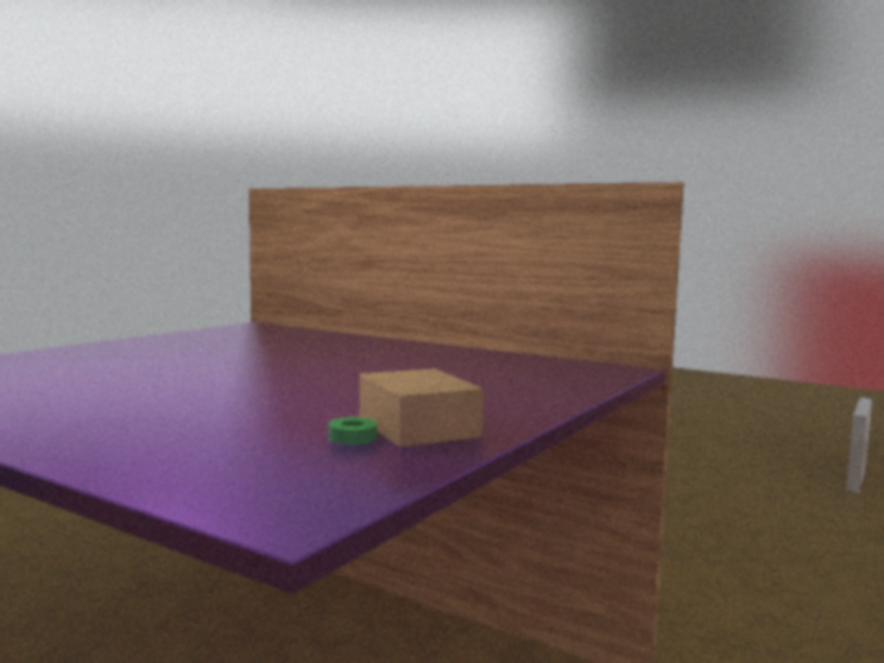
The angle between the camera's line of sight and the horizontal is 8°.
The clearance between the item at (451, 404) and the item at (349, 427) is 7 millimeters.
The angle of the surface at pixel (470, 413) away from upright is 0°.
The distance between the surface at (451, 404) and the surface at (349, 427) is 134 millimeters.
